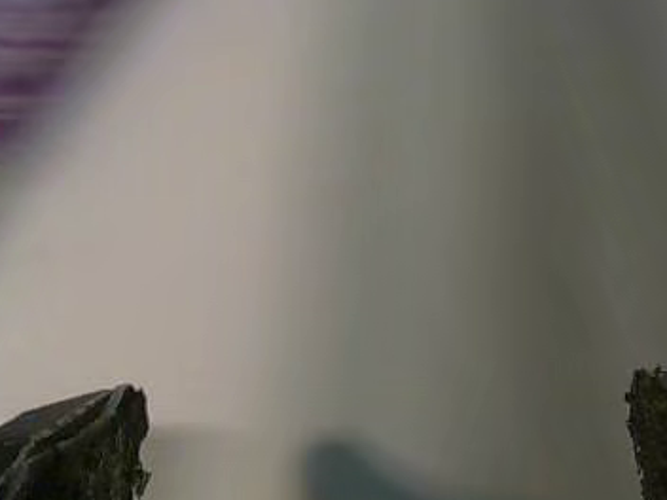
depth at pixel (277, 461):
127 mm
pixel (662, 385) depth estimate:
98 mm
estimated depth of pixel (86, 470):
84 mm
